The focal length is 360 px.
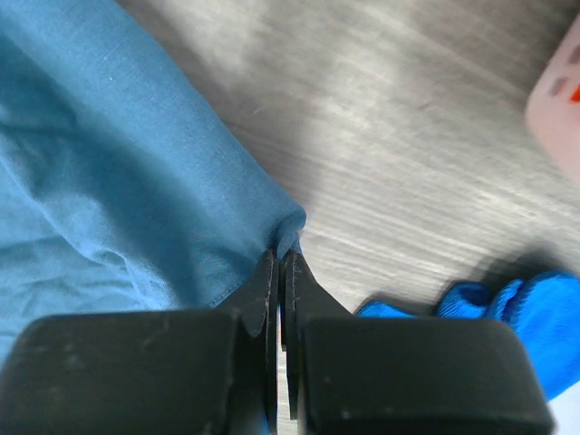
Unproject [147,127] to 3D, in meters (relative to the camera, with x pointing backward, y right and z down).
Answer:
(-0.129, -0.053, -0.033)

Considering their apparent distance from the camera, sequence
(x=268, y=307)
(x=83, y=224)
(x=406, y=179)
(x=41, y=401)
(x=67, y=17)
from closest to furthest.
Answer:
(x=41, y=401) < (x=268, y=307) < (x=67, y=17) < (x=83, y=224) < (x=406, y=179)

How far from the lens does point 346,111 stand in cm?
14.1

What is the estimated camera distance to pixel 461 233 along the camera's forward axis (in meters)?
0.18

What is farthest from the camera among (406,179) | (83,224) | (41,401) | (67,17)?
(406,179)

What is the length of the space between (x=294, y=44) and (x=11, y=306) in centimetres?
17.3

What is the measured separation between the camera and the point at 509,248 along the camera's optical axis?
0.618 ft

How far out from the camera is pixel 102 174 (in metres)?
0.14

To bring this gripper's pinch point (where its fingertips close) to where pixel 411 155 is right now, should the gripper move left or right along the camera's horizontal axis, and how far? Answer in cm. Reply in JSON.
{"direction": "right", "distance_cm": 5.5}

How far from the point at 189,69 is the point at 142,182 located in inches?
1.92

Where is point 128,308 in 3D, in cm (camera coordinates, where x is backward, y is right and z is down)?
(-17.4, -8.0, 4.5)

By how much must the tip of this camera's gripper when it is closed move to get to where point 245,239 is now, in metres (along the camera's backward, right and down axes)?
(-0.001, -0.017, -0.008)

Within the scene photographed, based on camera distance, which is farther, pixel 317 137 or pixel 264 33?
pixel 317 137

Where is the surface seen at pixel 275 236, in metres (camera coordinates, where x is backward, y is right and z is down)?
(-0.147, -0.006, 0.008)

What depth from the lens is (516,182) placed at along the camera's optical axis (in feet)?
0.55

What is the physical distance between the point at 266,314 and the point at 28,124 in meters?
0.11

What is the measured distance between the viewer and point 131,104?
0.12m

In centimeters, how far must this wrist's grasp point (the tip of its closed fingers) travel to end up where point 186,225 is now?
4.5

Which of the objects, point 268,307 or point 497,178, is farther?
point 497,178

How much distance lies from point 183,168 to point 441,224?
0.12 meters

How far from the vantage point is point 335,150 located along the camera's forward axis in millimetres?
149

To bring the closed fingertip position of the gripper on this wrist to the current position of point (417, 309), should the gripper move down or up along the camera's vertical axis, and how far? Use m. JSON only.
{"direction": "down", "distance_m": 0.036}

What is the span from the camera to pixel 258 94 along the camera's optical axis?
0.13 metres

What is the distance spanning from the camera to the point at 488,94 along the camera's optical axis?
143mm

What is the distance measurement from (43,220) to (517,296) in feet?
0.74

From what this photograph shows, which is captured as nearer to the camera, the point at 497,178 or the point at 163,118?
the point at 163,118

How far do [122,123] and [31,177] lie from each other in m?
0.04
